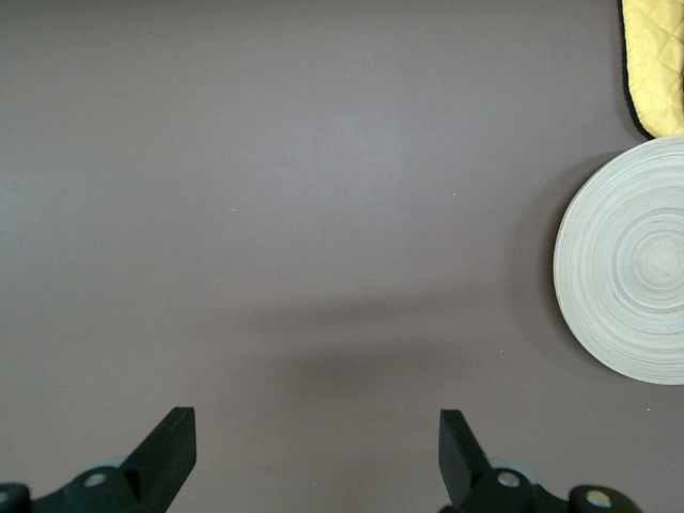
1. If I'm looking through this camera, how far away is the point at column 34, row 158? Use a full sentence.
From where the picture was taken, the point at column 34, row 158 is about 20.9 inches away.
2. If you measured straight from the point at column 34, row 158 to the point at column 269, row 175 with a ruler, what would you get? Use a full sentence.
The distance from the point at column 34, row 158 to the point at column 269, row 175 is 12.1 inches.
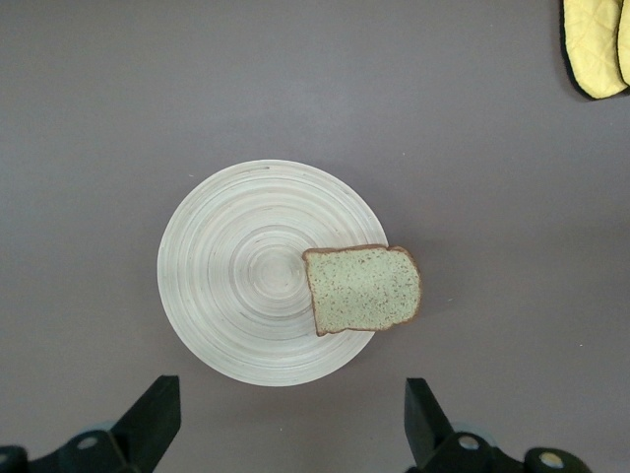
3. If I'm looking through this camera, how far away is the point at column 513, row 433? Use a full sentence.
From where the picture was taken, the point at column 513, row 433 is about 22.4 inches away.
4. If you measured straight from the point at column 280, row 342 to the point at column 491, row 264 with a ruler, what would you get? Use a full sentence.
The distance from the point at column 280, row 342 to the point at column 491, row 264 is 12.2 inches.
